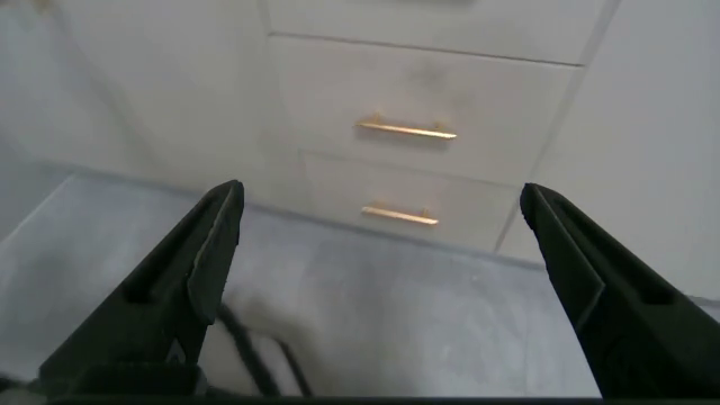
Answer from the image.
Relative to the camera, is the surface at (360, 171) farther off than the surface at (241, 45)? Return a boolean. -> true
What's the range from the camera to the surface at (308, 234) (centimetres)? Answer in a sentence. -> From where the picture was taken, the surface at (308, 234) is about 91.4cm away.
Checking: how far is the surface at (60, 309) from my camera right now (centimetres)? Answer in a sentence. -> The surface at (60, 309) has a depth from the camera of 86.4cm.
So how far away from us is the surface at (39, 144) in this picture (centimetres)? Answer in a sentence. -> The surface at (39, 144) sits 104.1cm from the camera.
